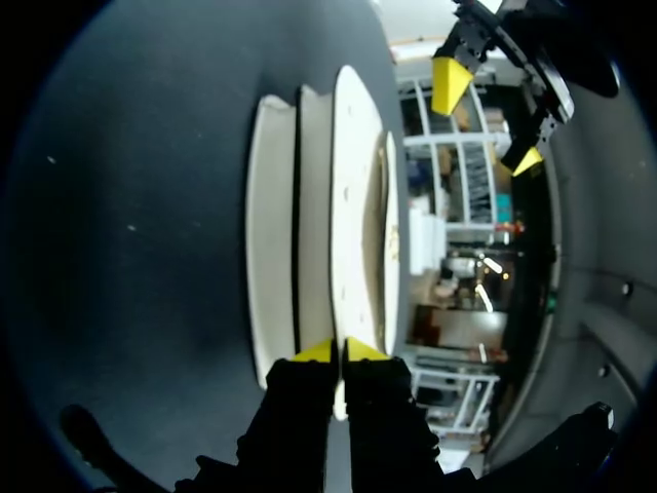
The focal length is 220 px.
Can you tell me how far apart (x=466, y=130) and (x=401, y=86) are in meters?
1.43

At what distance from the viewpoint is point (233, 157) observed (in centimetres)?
10.3

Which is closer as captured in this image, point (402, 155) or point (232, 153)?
point (232, 153)

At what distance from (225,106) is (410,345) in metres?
3.72

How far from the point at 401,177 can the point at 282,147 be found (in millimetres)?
386

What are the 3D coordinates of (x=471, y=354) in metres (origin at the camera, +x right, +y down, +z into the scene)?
(2.099, 1.574, 2.726)

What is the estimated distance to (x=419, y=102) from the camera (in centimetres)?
249.6

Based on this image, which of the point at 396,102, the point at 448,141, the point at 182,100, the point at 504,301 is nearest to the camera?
the point at 182,100

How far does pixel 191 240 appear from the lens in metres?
0.09

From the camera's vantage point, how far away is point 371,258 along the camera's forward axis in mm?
134

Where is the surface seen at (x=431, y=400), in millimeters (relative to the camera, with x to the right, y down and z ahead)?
(1568, 2446, 2853)

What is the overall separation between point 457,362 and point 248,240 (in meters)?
3.52

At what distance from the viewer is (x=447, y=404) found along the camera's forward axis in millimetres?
2732

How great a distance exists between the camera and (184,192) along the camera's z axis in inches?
3.17

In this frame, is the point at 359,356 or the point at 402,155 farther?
the point at 402,155

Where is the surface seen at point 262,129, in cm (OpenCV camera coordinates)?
(-4.8, -7.9, 11.5)

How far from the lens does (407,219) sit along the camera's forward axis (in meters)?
0.48

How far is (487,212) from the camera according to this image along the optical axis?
2.17 metres

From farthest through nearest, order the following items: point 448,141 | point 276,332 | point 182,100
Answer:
point 448,141, point 276,332, point 182,100

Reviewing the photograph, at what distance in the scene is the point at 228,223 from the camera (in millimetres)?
106

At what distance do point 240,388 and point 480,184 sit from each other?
2.91m

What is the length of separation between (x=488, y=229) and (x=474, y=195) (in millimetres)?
445

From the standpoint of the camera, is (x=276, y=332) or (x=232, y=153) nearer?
(x=232, y=153)
